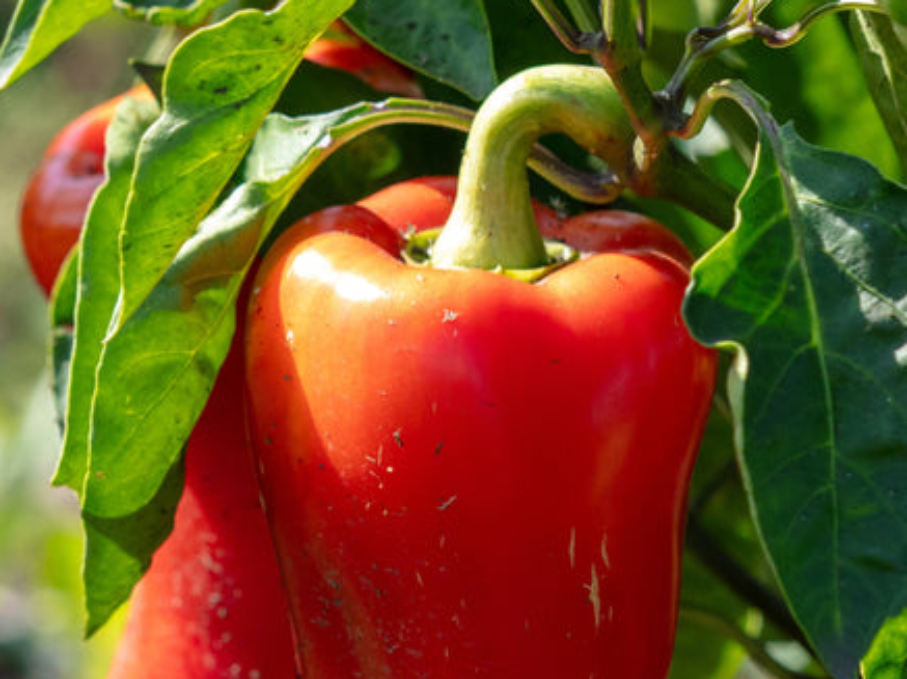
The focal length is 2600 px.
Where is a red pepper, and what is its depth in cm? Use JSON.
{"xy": [484, 559], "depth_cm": 38.8}
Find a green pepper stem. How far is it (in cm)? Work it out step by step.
Pixel: (507, 154)
Opposite edges: (449, 268), (596, 67)
Apparent size = √((596 − 449)² + (268 − 67)²) = 249 px
True size ≈ 3.8 cm
Depth = focal length × true size / apparent size = 2600 × 3.8 / 249 = 39.7 cm
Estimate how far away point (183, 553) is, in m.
0.468
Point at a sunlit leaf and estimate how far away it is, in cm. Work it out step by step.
Pixel: (835, 378)
Opposite edges: (814, 146), (856, 677)
Apparent size = √((856 − 814)² + (677 − 146)²) = 533 px
True size ≈ 7.2 cm
Depth = focal length × true size / apparent size = 2600 × 7.2 / 533 = 35.1 cm
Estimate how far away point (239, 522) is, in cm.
45.6
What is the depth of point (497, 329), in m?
0.381
